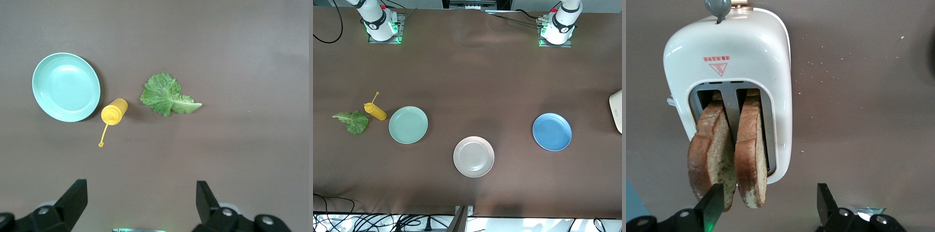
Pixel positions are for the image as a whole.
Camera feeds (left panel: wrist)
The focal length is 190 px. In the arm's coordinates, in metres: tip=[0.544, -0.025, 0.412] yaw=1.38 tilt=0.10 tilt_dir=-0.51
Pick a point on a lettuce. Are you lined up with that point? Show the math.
Lettuce: pixel (166, 95)
Spot straight below the gripper: (154, 108)
Gap right in the image: about 0.036 m
Gap up in the image: about 0.040 m
Image right, in the arm's axes = (cos(yaw), sin(yaw)) = (cos(1.38), sin(1.38)) = (0.190, 0.982)
Image up, in the arm's axes = (-sin(yaw), cos(yaw)) = (-0.982, 0.190)
Move = gap right * image right + gap up * image up = 0.036 * (0.190, 0.982) + 0.040 * (-0.982, 0.190) = (-0.032, 0.043) m
New position = tip + move = (0.544, -0.025) + (-0.032, 0.043) = (0.512, 0.018) m
Distance to move = sqrt((-0.032)^2 + 0.043^2) = 0.054 m
Lined up (within 0.02 m)? 0.054 >= 0.02, so no
